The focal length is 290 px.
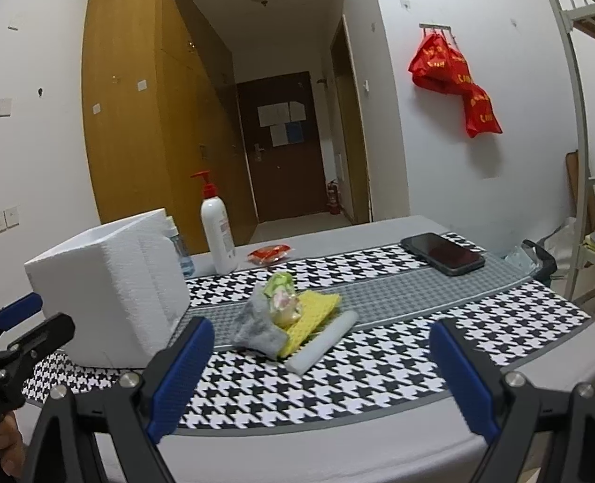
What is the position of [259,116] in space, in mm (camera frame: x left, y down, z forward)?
(562, -1760, 3764)

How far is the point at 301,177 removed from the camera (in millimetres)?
4039

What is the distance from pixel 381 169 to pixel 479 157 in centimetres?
66.9

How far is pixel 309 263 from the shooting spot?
1.728 feet

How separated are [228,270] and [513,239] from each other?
1.814 metres

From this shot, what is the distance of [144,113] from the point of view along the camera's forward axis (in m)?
1.374

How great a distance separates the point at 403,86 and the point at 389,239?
3.595ft

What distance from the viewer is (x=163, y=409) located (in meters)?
0.067

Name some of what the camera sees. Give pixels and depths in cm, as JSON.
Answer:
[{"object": "white foam stick", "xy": [325, 340], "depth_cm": 29.4}, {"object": "red packet", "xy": [269, 252], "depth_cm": 55.2}, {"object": "dark phone", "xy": [442, 252], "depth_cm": 43.2}, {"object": "white foam box", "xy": [109, 291], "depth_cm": 26.3}, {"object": "yellow cloth", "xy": [316, 312], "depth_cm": 34.1}, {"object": "grey cloth", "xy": [257, 326], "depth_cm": 30.6}]

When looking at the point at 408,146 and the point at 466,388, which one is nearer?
the point at 466,388

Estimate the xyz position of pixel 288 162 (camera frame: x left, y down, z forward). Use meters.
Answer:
(0.132, -1.116, 3.972)

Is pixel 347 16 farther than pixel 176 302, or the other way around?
pixel 347 16

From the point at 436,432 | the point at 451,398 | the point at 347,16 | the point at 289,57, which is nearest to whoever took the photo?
the point at 436,432

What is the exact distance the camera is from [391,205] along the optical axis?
177.6 cm

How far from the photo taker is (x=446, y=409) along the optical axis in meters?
0.181

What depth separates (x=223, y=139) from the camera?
2826 millimetres

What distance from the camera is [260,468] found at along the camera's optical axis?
16.5 cm

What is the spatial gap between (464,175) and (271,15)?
280.0 cm
